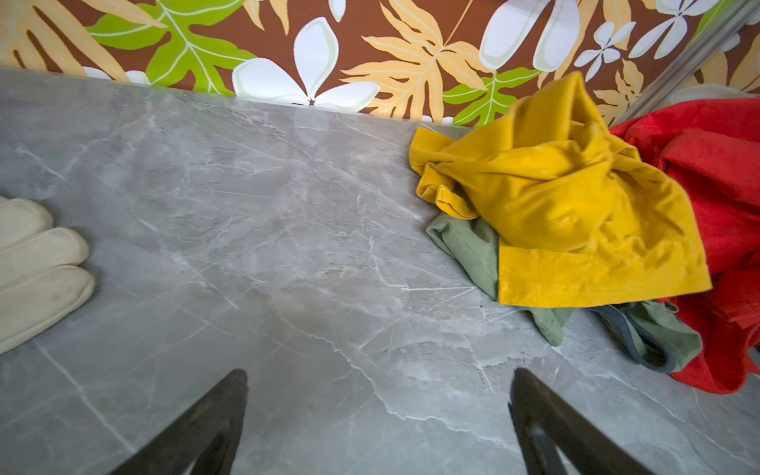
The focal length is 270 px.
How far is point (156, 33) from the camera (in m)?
0.34
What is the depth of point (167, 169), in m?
0.28
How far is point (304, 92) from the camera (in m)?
0.44
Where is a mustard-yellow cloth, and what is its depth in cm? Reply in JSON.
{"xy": [592, 218], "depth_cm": 23.9}
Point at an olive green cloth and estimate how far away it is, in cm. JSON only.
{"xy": [661, 342], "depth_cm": 27.1}
